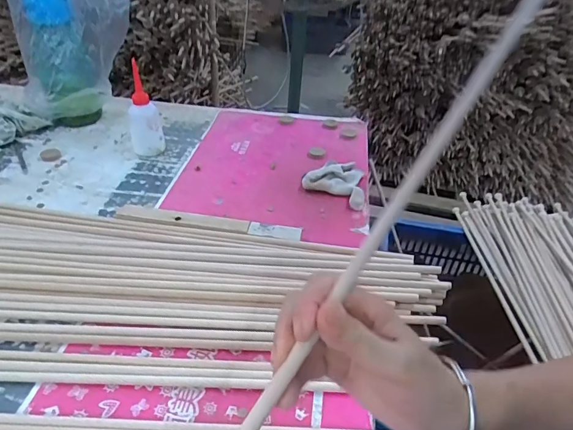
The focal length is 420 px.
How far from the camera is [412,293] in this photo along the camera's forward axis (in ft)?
1.753

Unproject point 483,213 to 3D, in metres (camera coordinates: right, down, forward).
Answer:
(0.508, -0.004, 1.077)

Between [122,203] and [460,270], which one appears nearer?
[122,203]

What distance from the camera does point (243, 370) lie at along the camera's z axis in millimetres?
459

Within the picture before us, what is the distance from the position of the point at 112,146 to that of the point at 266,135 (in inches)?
12.49

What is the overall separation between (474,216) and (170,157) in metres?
0.765

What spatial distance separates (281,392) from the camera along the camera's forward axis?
0.247 meters

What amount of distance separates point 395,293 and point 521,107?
1290mm

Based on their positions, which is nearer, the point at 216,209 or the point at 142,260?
the point at 142,260

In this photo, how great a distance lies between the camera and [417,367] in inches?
10.32

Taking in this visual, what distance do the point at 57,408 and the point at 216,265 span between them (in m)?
0.234

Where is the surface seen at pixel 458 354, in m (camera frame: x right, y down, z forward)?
(0.439, 0.357, 1.069)

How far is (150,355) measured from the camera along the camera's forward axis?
18.65 inches

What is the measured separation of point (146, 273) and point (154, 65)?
3.475 feet

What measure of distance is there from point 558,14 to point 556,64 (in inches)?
6.55

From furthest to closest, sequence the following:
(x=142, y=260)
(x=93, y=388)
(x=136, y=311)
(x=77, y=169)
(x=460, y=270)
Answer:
(x=460, y=270)
(x=77, y=169)
(x=142, y=260)
(x=136, y=311)
(x=93, y=388)

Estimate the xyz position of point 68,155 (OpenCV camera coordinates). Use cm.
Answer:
(-41.9, -11.4, 80.4)

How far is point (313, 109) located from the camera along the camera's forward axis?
2693 mm

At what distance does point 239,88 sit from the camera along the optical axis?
1944 mm

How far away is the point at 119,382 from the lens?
446 mm

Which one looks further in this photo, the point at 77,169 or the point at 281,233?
the point at 77,169

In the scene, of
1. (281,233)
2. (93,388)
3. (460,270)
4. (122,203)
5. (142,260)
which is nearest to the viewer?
(93,388)

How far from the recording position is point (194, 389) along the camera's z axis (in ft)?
1.453
